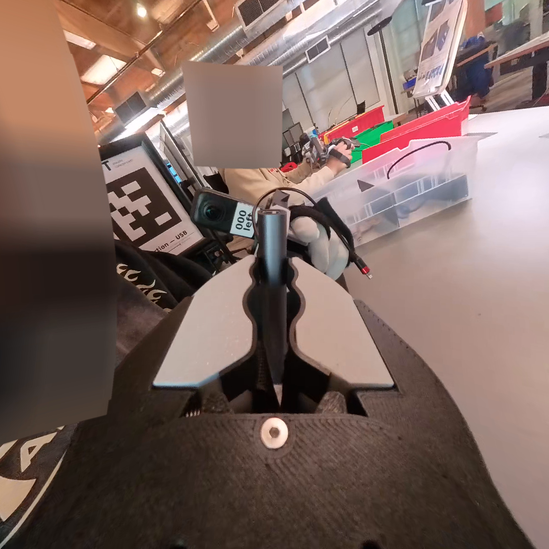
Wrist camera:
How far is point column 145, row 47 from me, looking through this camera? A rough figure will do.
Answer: 3.3 m
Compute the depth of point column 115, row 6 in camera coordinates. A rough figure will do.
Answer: 3.0 m
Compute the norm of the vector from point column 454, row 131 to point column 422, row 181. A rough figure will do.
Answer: 0.4 m
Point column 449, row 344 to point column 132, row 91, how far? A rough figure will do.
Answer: 6.1 m
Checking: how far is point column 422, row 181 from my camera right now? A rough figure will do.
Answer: 0.4 m
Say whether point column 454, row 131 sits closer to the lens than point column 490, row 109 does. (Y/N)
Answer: Y
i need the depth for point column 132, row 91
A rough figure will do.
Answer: 4.3 m
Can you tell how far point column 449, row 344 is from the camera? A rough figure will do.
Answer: 0.2 m
